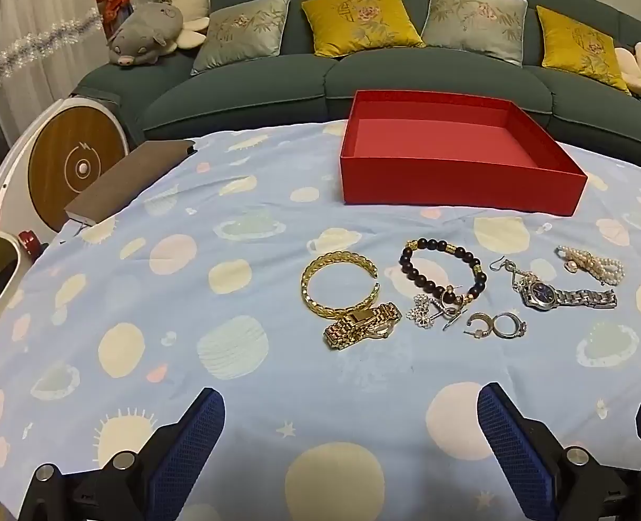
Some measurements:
In this image, the depth of the point at <78, 341> is roughly 9.0 inches.
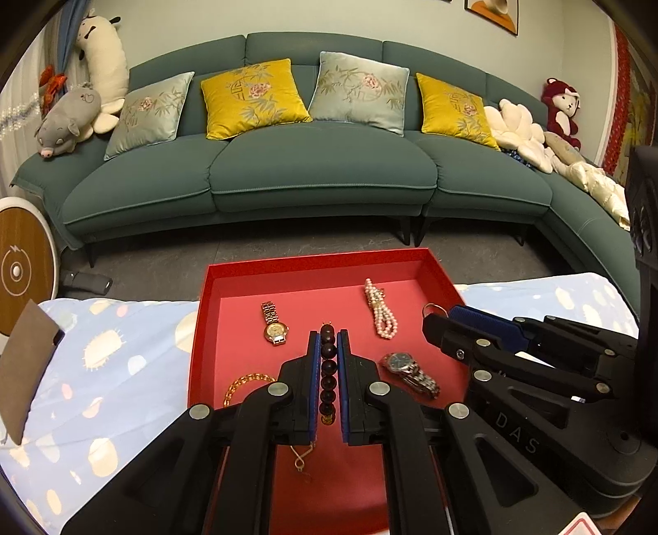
In this image, the depth of the point at <434, 342> is roughly 5.3 inches.
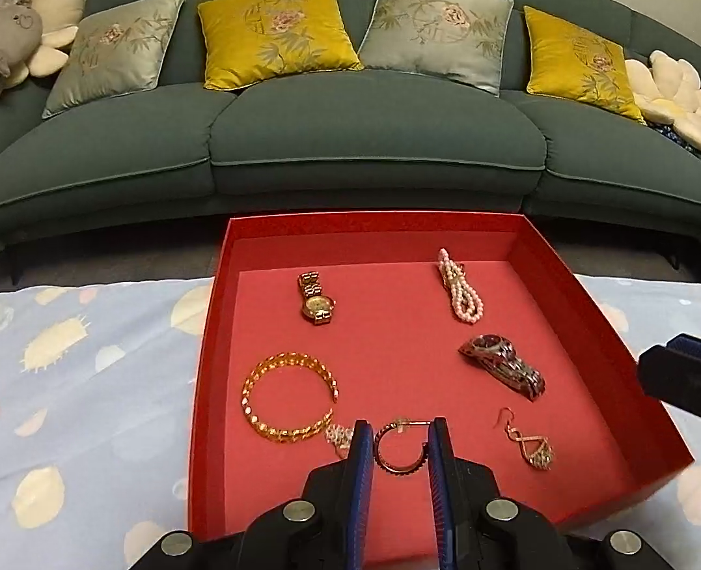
In this image, the depth of the point at <252, 134> is roughly 28.8 inches.
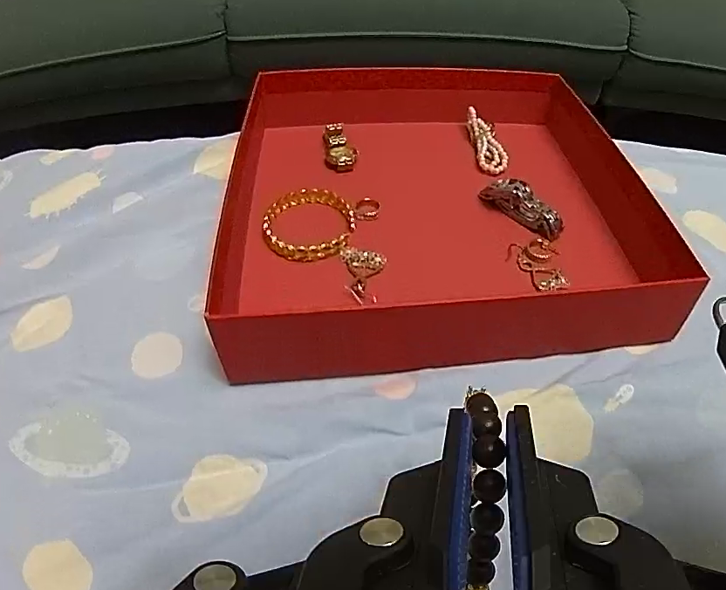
In this image, the depth of the point at <415, 129> is roughly 16.1 inches.
